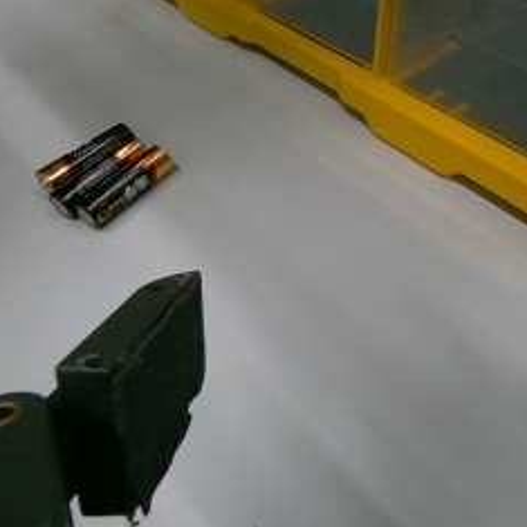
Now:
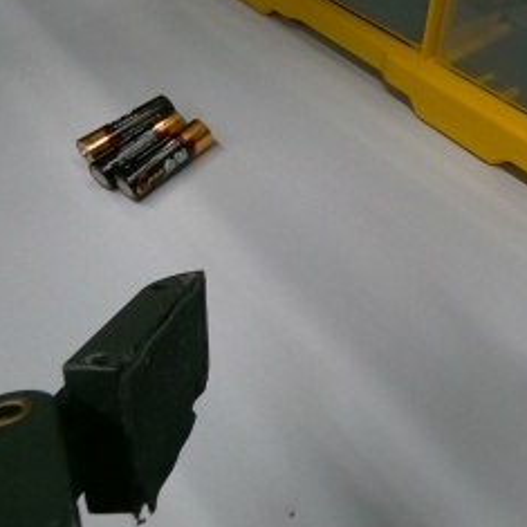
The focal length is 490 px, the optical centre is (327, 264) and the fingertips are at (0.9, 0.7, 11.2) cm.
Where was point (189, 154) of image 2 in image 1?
[149, 180]
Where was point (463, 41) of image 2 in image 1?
[412, 60]
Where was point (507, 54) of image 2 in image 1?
[456, 72]
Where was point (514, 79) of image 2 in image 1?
[463, 95]
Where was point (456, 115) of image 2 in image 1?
[409, 131]
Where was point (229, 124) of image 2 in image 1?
[188, 148]
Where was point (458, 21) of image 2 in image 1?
[407, 41]
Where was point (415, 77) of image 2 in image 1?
[369, 96]
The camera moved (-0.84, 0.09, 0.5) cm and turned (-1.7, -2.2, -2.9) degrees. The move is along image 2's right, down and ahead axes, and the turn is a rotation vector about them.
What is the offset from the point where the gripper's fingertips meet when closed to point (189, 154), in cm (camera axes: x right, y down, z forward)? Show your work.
Same point in image 1: (149, 180)
Lens distortion: small
With the camera's turn undone = (149, 180) rotated by (1.7, 2.2, 2.9) degrees = (174, 158)
Disparity in x = 174 - 189 = -15 px
Pixels from centre = 174 - 327 = -153 px
Depth = (focal length · move right - pixels from centre · move ahead) / disparity = (490 · (-0.84) - (-153) · 0.5) / (-15) = (-411.6 - (-76.5)) / (-15) = -335.1 / (-15) = 22.3 cm
Right of the camera = (x - centre x) · depth / focal length = (189 - 327) · 22.3 / 490 = -6.3 cm
Down from the camera = (y - centre y) · depth / focal length = (154 - 264) · 22.3 / 490 = -5.0 cm
From the fingertips = (right, down, depth) - fingertips = (-6.3, -5.0, 22.3) - (0.9, 0.7, 11.2) = (-7.2, -5.7, 11.1) cm
Between the fingers? no
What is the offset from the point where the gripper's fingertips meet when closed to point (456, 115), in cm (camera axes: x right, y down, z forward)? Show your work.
Same point in image 1: (409, 131)
Lens distortion: small
With the camera's turn undone = (409, 131) rotated by (1.7, 2.2, 2.9) degrees = (436, 119)
Disparity in x = 436 - 456 = -20 px
Pixels from centre = 436 - 327 = 109 px
Depth = (focal length · move right - pixels from centre · move ahead) / disparity = (490 · (-0.84) - 109 · 0.5) / (-20) = (-411.6 - 54.5) / (-20) = -466.1 / (-20) = 23.3 cm
Right of the camera = (x - centre x) · depth / focal length = (456 - 327) · 23.3 / 490 = 6.1 cm
Down from the camera = (y - centre y) · depth / focal length = (115 - 264) · 23.3 / 490 = -7.1 cm
From the fingertips = (right, down, depth) - fingertips = (6.1, -7.1, 23.3) - (0.9, 0.7, 11.2) = (5.2, -7.8, 12.1) cm
Between the fingers? no
